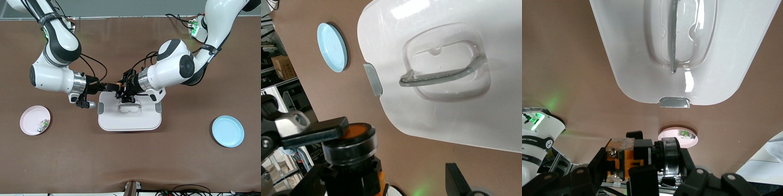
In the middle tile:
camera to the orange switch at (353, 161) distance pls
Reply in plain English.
Seen from the camera, the orange switch at (353, 161) lies at a depth of 6.0 inches.
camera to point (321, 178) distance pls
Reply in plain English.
Seen from the camera, point (321, 178) lies at a depth of 5.7 inches.
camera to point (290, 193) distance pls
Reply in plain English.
Seen from the camera, point (290, 193) lies at a depth of 4.6 inches.
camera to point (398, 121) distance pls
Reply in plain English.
Seen from the camera, point (398, 121) lies at a depth of 15.4 inches.
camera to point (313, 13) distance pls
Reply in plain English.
Seen from the camera, point (313, 13) lies at a depth of 30.9 inches.
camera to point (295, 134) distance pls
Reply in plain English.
Seen from the camera, point (295, 134) lies at a depth of 6.9 inches.
